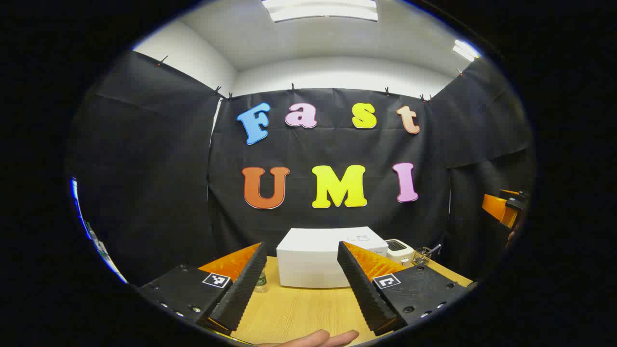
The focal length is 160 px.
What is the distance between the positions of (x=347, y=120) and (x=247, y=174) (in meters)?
0.790

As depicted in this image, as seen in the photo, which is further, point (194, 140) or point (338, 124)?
point (338, 124)

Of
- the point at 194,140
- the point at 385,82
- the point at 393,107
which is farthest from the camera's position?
the point at 385,82

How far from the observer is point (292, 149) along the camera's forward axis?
97.6cm

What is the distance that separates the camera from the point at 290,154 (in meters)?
0.972

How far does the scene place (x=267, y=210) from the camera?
2.947ft

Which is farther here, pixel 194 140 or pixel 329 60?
pixel 329 60

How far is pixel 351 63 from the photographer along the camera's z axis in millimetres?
1317

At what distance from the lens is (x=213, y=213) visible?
849 millimetres

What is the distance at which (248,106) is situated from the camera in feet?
3.338

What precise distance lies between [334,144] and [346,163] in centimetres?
16.0

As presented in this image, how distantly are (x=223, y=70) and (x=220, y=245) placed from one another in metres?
2.075

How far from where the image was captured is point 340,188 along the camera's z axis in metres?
0.929

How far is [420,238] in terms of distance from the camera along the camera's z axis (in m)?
0.759

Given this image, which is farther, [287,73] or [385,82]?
[287,73]

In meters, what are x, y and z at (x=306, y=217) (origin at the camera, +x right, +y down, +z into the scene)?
(-0.003, 0.289, 0.902)

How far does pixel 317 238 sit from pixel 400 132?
965 mm

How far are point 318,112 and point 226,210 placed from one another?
0.983 metres

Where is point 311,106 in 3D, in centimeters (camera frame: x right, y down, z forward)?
(3.1, -56.6, 101.7)

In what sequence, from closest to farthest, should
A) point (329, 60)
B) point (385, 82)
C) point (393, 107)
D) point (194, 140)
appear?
point (194, 140) < point (393, 107) < point (385, 82) < point (329, 60)

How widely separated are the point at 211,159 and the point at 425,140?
1555 mm

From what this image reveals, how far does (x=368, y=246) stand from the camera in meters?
0.453

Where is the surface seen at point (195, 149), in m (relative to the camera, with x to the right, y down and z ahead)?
(-0.711, -0.188, 0.786)
